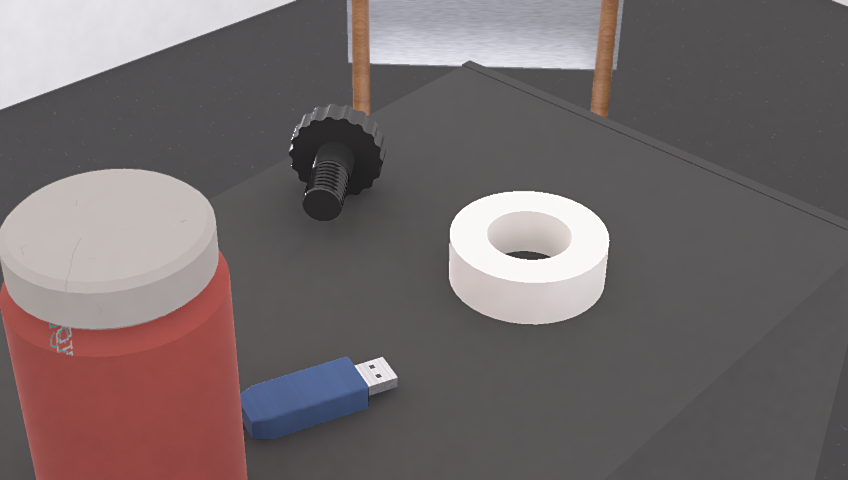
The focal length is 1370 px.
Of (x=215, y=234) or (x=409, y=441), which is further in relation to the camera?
(x=409, y=441)

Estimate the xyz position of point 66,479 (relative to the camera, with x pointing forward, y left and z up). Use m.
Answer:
(0.370, 0.096, -0.065)

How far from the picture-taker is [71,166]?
120.68 inches

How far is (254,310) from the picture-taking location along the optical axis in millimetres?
506

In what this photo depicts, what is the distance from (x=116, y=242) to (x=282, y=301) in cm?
16.7

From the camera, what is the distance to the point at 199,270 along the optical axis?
1.142ft

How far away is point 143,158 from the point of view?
3.10m

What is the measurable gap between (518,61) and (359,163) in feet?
5.31

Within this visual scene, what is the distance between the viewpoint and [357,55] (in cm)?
213.6

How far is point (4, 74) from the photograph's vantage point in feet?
10.61

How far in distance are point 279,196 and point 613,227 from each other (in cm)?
13.7

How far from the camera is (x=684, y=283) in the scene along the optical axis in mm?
523

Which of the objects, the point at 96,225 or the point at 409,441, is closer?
the point at 96,225

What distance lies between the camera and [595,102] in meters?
2.17

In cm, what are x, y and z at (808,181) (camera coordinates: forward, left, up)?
(305.2, -85.4, 13.0)

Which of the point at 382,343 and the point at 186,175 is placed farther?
the point at 186,175

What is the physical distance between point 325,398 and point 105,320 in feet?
0.42
